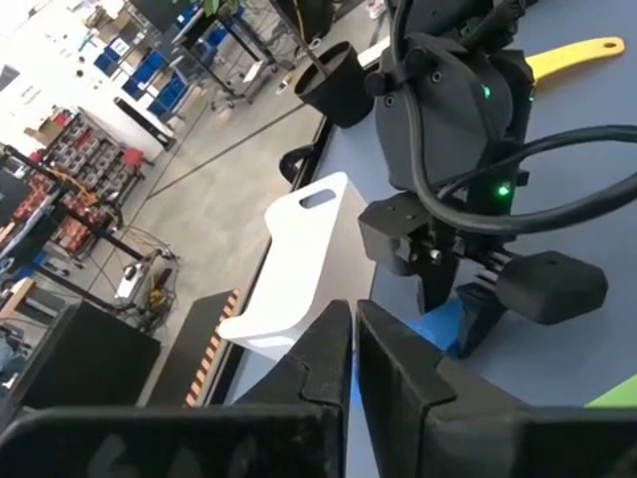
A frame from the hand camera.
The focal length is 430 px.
Q: Check whether the distance from the camera to the spot at (220, 122) is below 800 centimetres. (yes/no)
A: yes
Q: What's the camera's distance to the spot at (211, 398), in cm?
A: about 51 centimetres
Q: Tell me the distance from the camera to the spot at (142, 167). Measure in cm.
A: about 566 centimetres
Q: What distance is there between the spot at (220, 122) and the spot at (288, 86), in cm?
A: about 137 centimetres
Q: I want to know how far the spot at (211, 398) is from the spot at (193, 213). Measure in cm.
A: about 386 centimetres
Q: Can you tell if the spot at (288, 86) is more than 810 centimetres away from the camera? (yes/no)
A: no
Q: How far from the camera would you say the spot at (193, 213) is, in cm?
A: about 419 centimetres
